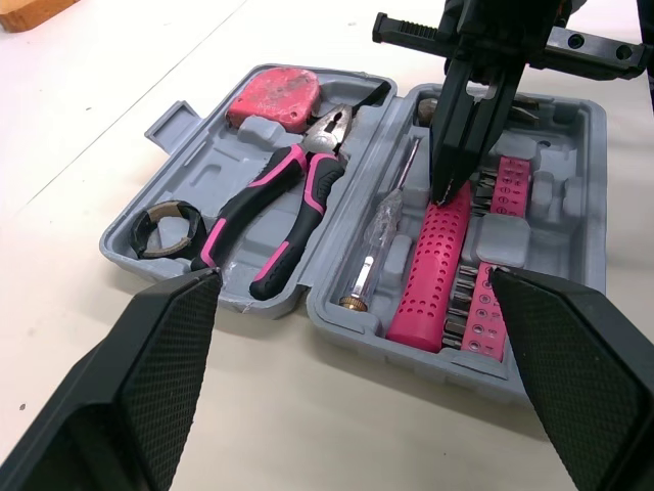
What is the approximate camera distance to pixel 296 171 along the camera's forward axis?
0.240 m

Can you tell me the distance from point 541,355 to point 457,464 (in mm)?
88

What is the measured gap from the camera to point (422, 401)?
162 millimetres

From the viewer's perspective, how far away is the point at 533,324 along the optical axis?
0.270 ft

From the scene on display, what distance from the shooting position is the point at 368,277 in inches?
7.34

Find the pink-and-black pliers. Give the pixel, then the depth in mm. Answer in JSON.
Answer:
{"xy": [319, 186], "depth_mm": 225}

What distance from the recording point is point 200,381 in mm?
90

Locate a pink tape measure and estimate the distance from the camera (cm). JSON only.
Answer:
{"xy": [275, 97], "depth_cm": 27.2}

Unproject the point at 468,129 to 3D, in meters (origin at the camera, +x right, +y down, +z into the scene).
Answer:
(0.064, -0.053, 0.181)

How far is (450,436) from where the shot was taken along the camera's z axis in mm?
152

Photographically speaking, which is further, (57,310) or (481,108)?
(57,310)

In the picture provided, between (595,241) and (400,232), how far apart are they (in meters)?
0.088

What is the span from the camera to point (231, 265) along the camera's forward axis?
21.4 centimetres

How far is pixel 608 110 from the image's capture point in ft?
0.793

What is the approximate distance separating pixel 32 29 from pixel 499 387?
64.3 centimetres

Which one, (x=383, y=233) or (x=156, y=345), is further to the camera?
(x=383, y=233)

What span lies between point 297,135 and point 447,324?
153 mm

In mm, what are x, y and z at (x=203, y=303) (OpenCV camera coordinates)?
(-28, 13, 91)

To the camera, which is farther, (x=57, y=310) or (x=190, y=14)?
(x=190, y=14)

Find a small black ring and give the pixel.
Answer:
(168, 228)
